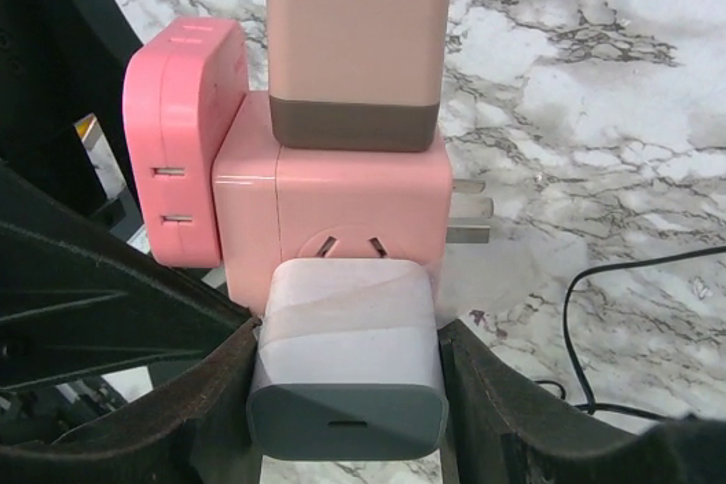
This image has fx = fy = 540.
Copying the photo's arrangement of the white charger and the pink block at x=184, y=88 onto a shelf, which side would the pink block at x=184, y=88 occupy, right or left?
Answer: left
In image pixel coordinates, with x growing rightward, does the white charger have a smaller x value than the pink block at x=184, y=88?
Answer: no
After a quarter turn clockwise of the image, which of the pink block at x=184, y=88 or the white charger lies closer to the left edge?
Answer: the white charger
Were the photo printed and hung upside down on a wall, which of the pink block at x=184, y=88 or the white charger would be seen nearer the ceiling?
Answer: the white charger
